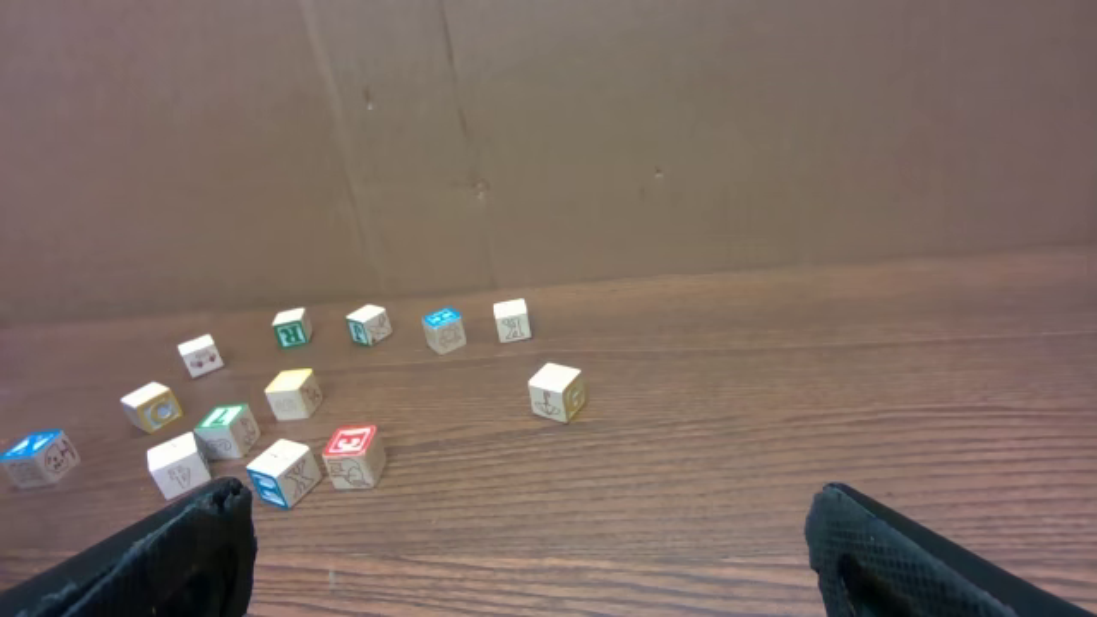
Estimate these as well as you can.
Which is nearer to bumping into the top border of the picture: the blue-topped cube at pixel (443,328) or the red-faced cube at pixel (355,448)?
=> The blue-topped cube.
Which of the blue-topped cube at pixel (443,328) or the green-bordered white cube at pixel (227,431) could be slid right, as the camera sees it, without getting any closer to the other?
=> The blue-topped cube.
